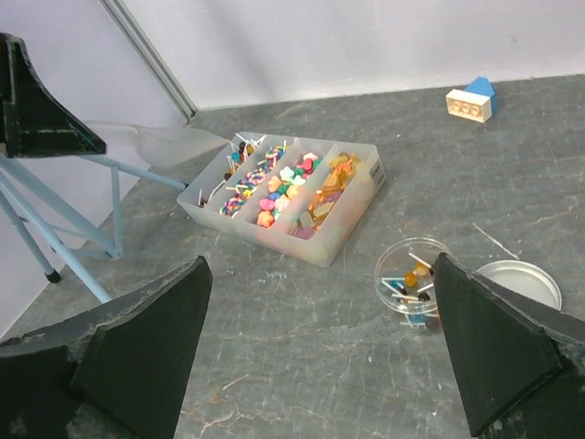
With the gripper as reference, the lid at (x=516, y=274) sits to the right.
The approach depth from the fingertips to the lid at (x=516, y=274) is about 0.128 metres.
